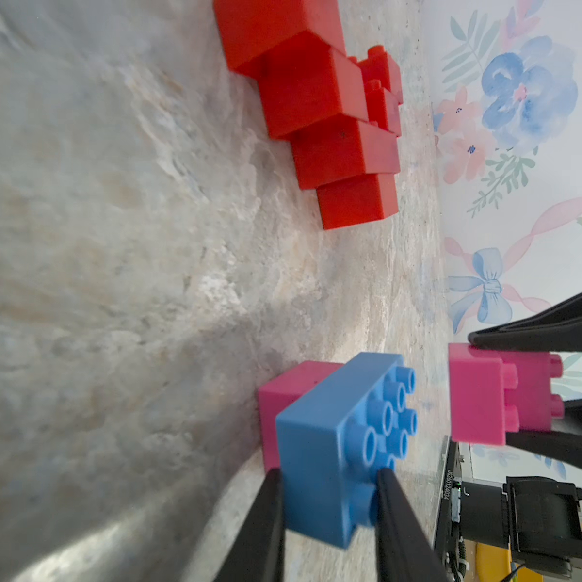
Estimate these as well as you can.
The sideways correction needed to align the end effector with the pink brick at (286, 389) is 0.6 in to the left.
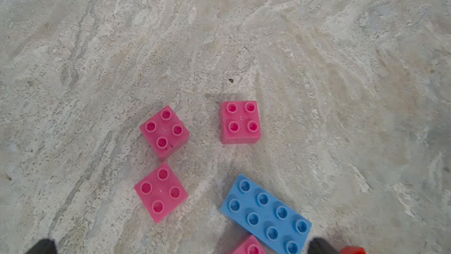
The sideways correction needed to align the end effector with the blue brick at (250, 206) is 2.1 in to the right.
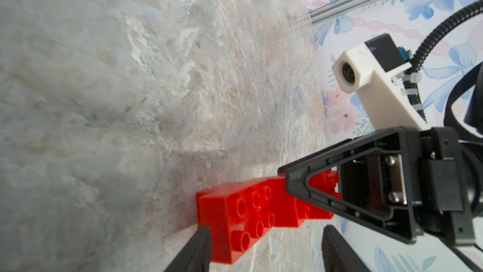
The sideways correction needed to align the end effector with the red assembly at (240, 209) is 0.6 in to the left.
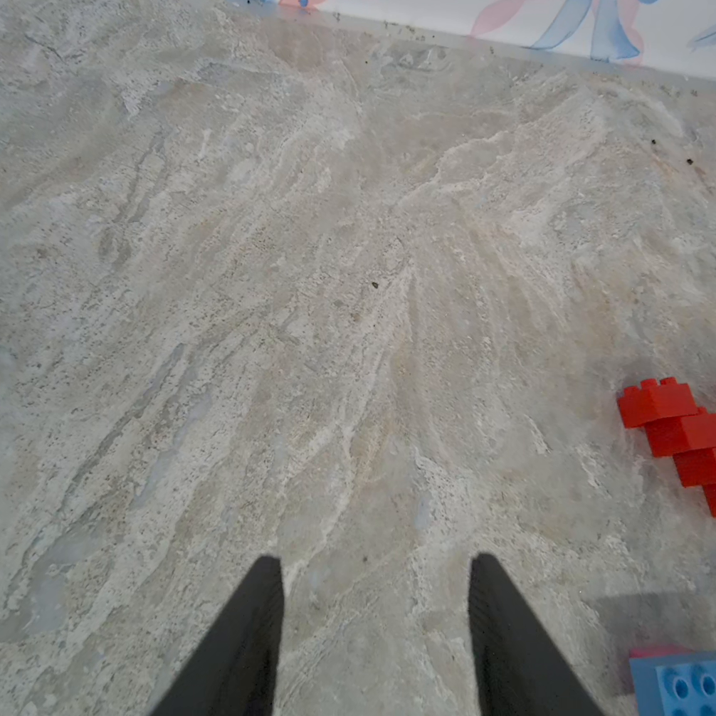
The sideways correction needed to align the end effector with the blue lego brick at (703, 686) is 6.2 in to the right.
